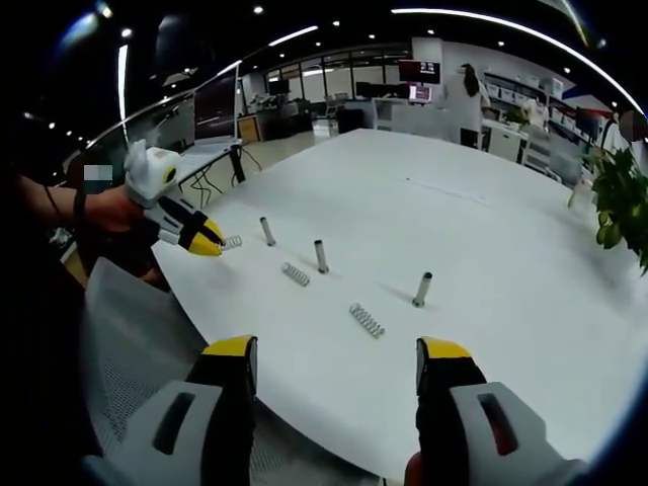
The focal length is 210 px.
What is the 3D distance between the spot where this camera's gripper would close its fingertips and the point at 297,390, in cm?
13.1

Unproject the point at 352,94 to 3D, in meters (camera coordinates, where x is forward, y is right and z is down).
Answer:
(4.633, 0.544, -4.067)

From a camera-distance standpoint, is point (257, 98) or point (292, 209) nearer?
point (292, 209)

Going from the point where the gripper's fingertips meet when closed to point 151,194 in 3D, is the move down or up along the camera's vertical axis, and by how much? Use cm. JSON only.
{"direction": "up", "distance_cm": 12.8}

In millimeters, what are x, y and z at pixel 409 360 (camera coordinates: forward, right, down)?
(213, 90, 132)

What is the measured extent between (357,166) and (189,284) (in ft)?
1.874

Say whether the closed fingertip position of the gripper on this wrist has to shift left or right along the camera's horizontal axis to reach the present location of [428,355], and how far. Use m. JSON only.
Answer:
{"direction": "right", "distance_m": 0.039}

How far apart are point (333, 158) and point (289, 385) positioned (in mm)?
713

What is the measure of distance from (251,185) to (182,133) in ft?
18.955

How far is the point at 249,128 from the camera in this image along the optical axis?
437.2cm

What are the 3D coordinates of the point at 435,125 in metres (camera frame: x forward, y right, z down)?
(1.065, 0.645, -0.764)

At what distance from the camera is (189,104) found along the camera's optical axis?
12.622 ft

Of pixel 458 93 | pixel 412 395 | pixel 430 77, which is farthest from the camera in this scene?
pixel 430 77

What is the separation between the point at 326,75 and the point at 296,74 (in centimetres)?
87.7

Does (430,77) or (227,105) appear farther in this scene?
(430,77)

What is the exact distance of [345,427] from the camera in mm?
163

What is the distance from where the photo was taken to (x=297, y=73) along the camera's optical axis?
4455 mm

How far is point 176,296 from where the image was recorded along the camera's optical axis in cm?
31.6

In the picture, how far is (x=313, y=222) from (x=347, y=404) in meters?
0.340

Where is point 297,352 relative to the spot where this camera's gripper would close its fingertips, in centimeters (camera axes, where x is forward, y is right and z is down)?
(11.1, -4.7, 6.6)

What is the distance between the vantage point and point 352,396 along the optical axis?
19.0 centimetres

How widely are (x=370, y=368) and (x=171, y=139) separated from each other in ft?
20.645

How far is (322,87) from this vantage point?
459.7 cm

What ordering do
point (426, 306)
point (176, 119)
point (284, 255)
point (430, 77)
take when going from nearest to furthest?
point (426, 306)
point (284, 255)
point (430, 77)
point (176, 119)

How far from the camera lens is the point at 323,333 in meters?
0.254

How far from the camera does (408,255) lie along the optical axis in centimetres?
33.8

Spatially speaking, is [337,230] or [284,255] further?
[337,230]
